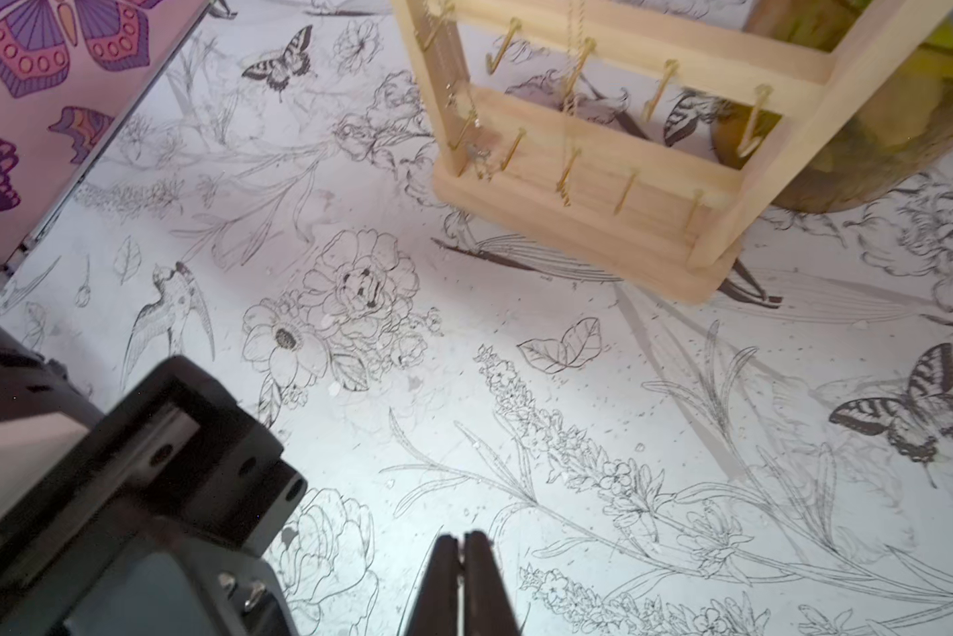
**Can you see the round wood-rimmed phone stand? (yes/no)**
no

